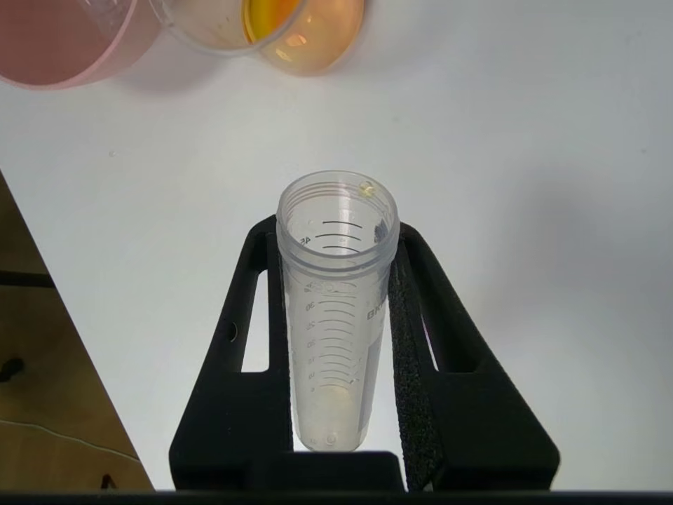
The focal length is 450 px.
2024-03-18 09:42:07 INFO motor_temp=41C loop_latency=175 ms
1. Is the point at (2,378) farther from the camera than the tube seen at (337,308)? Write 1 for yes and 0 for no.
1
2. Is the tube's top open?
Yes, it's open
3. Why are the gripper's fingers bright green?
They aren't green; they're black
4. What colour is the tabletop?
White
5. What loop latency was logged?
175 ms
